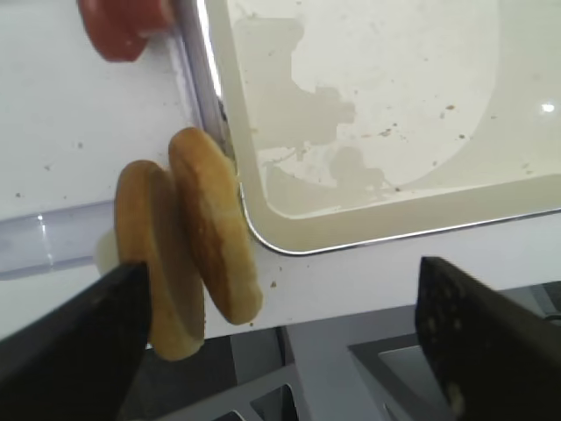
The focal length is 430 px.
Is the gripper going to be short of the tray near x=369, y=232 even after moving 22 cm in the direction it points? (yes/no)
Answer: no
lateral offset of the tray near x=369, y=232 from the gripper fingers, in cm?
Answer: right: 4.6 cm
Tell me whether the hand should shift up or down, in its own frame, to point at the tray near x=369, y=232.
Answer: down
